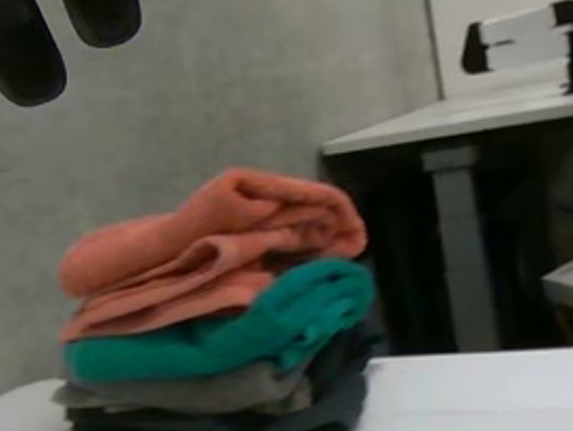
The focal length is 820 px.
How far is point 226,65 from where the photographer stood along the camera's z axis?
150.6 centimetres

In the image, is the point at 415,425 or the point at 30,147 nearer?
the point at 415,425

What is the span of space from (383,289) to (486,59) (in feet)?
1.97

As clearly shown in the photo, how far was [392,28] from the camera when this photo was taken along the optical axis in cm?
240.0

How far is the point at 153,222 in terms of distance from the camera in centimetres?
62.5

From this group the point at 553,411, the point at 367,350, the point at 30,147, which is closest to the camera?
the point at 553,411

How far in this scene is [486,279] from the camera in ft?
5.61

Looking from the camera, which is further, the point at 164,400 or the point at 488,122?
the point at 488,122

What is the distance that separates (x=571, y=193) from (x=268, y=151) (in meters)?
0.97

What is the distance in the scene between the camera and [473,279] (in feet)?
5.65

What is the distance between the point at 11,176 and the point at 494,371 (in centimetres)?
62.3

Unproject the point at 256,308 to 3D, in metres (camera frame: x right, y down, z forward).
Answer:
(-0.021, 0.065, 0.571)

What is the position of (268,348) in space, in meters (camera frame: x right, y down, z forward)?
(-0.012, 0.094, 0.578)

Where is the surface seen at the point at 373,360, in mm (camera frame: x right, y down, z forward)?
(83, 138, 769)

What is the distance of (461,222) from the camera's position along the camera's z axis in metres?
1.72

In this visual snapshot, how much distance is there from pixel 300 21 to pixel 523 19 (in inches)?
20.78

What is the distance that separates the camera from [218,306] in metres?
0.58

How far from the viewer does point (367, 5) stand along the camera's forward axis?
222.9 centimetres

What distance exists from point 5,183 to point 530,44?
1334 millimetres

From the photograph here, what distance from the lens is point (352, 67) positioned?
2.09 meters

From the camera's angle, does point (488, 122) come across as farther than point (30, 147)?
Yes

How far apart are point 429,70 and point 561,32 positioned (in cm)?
87.9

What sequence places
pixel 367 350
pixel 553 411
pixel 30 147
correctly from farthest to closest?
pixel 30 147 → pixel 367 350 → pixel 553 411
